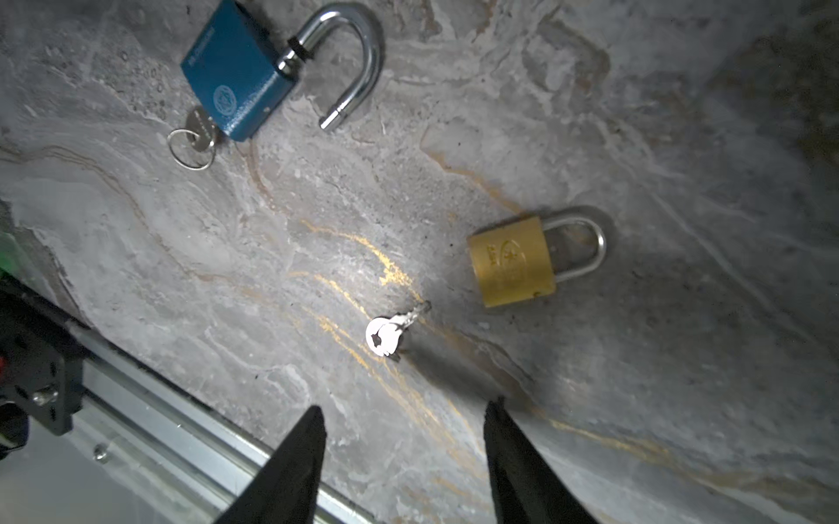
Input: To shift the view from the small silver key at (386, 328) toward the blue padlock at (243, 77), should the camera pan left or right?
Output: left
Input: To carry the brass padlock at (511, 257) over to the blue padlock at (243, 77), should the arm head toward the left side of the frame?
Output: yes
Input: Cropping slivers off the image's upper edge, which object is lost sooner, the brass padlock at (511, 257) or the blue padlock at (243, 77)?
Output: the blue padlock
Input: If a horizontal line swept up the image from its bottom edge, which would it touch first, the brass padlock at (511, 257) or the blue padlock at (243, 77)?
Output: the brass padlock
